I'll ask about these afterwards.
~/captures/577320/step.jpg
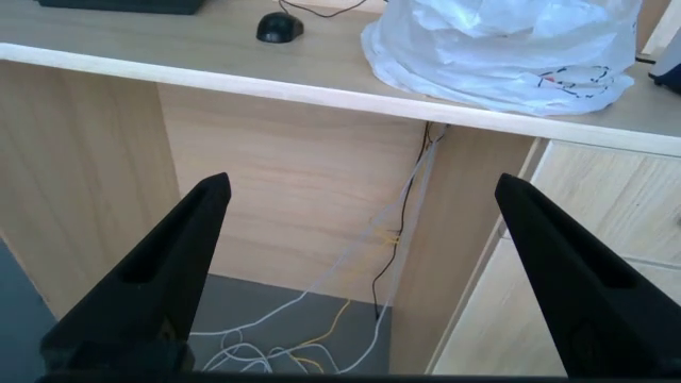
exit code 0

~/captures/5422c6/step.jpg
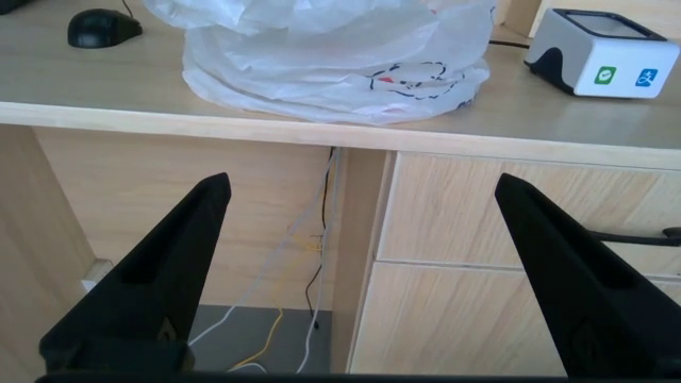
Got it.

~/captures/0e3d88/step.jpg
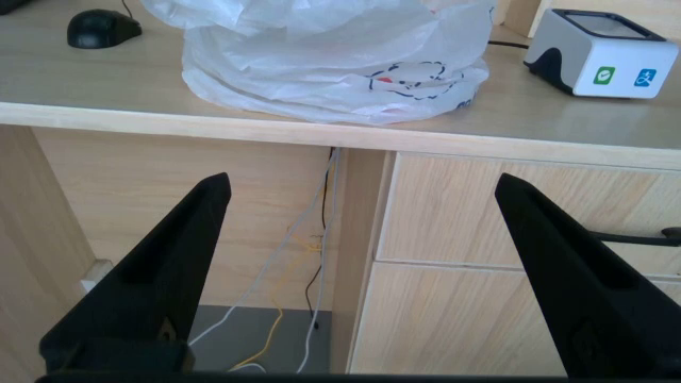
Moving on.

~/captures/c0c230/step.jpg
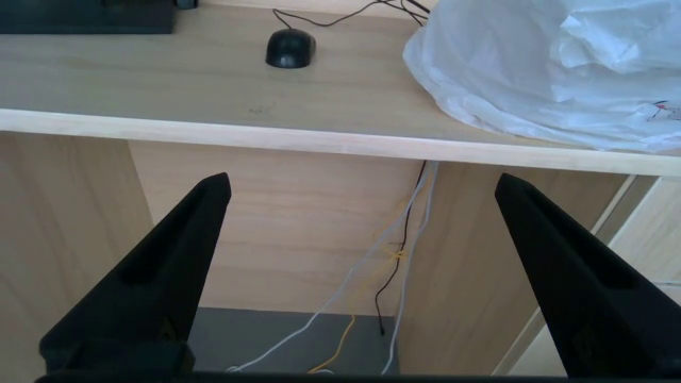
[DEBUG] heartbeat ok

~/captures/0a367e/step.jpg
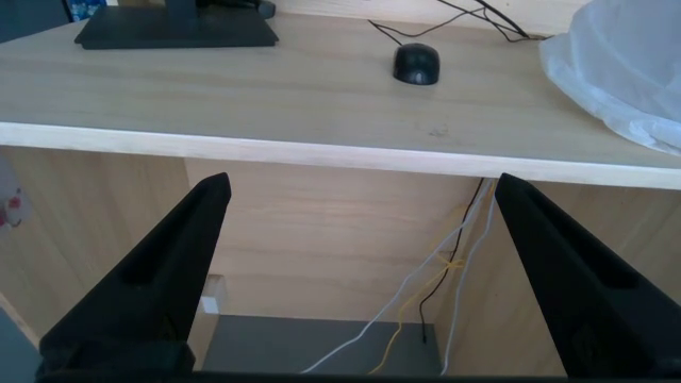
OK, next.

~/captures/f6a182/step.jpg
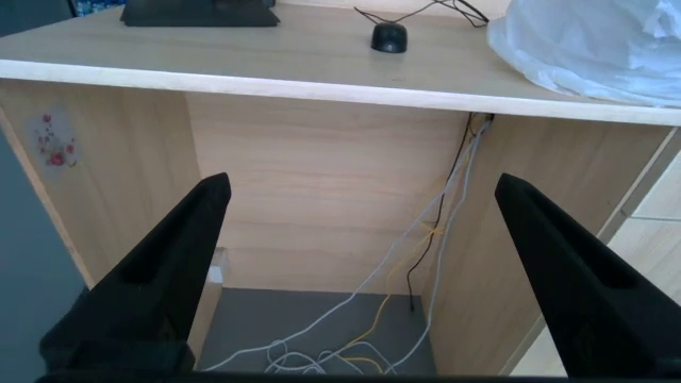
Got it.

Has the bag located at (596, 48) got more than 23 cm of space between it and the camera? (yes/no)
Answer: Yes
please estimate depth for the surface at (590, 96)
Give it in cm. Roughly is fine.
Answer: 37 cm
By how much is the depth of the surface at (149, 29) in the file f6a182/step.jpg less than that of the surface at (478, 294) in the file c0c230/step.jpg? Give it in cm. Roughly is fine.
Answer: 9 cm
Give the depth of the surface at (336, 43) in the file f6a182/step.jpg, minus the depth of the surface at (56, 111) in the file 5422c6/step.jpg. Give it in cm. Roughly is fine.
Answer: 21 cm
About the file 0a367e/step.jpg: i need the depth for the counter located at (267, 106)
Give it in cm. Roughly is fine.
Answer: 30 cm
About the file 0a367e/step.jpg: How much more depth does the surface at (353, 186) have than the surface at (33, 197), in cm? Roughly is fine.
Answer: 44 cm
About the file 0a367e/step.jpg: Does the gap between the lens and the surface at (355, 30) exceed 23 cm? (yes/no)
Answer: Yes
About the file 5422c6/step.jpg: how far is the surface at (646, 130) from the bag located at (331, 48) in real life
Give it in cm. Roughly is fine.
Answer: 29 cm
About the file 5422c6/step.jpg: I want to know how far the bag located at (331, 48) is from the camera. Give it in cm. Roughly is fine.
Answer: 23 cm
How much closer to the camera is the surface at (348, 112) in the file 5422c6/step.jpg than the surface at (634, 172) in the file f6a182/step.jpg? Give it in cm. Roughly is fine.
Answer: 18 cm
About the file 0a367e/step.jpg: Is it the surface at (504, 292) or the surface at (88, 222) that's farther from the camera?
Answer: The surface at (504, 292)
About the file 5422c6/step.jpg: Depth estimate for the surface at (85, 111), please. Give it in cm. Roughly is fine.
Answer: 27 cm
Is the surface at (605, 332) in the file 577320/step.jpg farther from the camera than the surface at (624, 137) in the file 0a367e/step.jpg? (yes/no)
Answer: No
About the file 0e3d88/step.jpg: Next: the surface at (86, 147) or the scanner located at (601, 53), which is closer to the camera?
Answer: The scanner located at (601, 53)
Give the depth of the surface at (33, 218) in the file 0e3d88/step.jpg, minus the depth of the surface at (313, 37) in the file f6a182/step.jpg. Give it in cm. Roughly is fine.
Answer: 32 cm
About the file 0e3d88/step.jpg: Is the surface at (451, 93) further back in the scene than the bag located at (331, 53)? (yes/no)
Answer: Yes
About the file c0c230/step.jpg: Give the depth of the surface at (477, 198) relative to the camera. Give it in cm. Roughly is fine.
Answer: 59 cm
